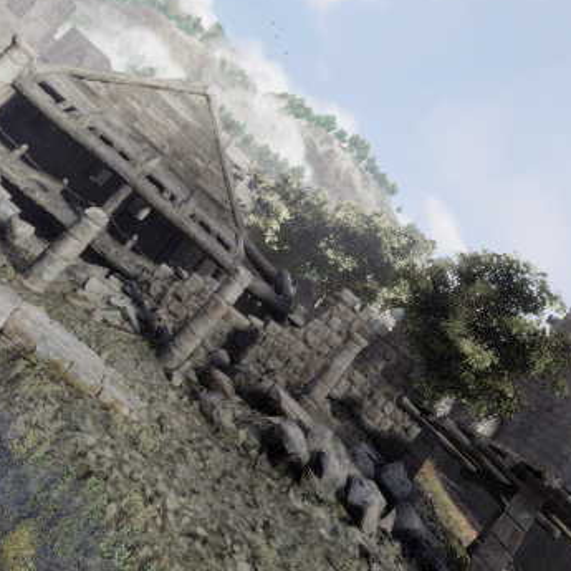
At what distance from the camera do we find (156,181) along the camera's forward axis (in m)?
18.5

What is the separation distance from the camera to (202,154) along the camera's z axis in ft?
61.7

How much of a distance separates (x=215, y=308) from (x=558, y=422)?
16798mm

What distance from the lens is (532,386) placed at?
24619mm

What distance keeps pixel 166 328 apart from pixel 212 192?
24.0 ft

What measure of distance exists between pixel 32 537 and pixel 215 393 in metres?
6.38

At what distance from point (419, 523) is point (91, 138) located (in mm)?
13407

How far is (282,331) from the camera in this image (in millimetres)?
16094

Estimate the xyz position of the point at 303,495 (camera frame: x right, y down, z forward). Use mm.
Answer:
(327, 3868, 10882)

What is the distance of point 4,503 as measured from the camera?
19.7 feet

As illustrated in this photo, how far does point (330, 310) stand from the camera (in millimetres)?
16426

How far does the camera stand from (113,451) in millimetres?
8258

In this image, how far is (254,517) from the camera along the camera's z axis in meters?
9.29

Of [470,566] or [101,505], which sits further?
[470,566]

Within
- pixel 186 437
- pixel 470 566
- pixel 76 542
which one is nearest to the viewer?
pixel 76 542

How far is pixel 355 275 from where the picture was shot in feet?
100

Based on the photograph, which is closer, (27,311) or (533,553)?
(27,311)

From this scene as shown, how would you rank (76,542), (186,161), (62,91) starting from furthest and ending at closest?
(186,161) → (62,91) → (76,542)

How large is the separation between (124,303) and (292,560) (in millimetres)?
6974

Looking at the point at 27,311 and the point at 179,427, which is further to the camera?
the point at 179,427

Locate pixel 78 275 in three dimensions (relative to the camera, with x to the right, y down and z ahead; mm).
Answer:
(-5072, -328, 12966)

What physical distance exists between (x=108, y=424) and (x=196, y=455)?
1.76m

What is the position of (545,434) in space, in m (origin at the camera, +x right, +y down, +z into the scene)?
(10.39, 5.72, 22.76)
